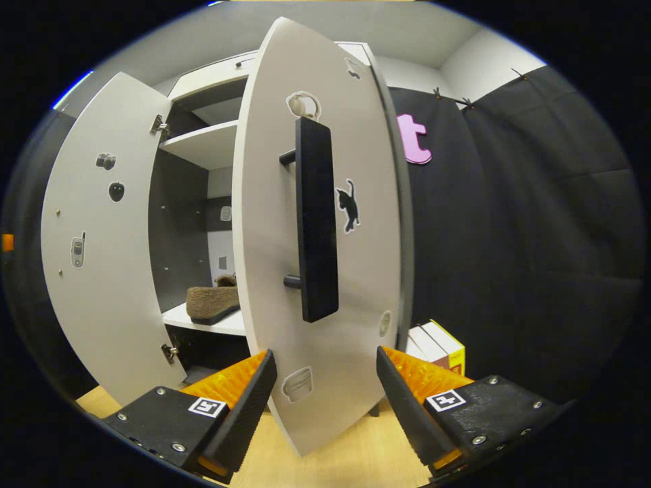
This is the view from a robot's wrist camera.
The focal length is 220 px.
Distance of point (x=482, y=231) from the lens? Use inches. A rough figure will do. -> 30 inches
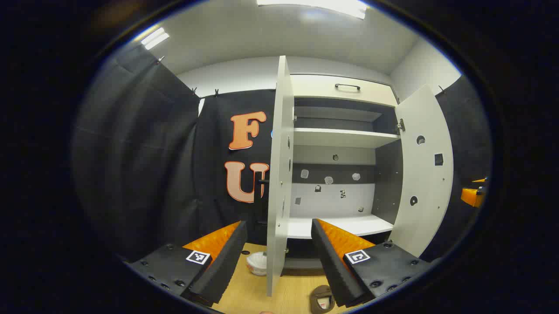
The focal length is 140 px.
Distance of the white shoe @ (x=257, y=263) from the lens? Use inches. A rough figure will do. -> 19 inches
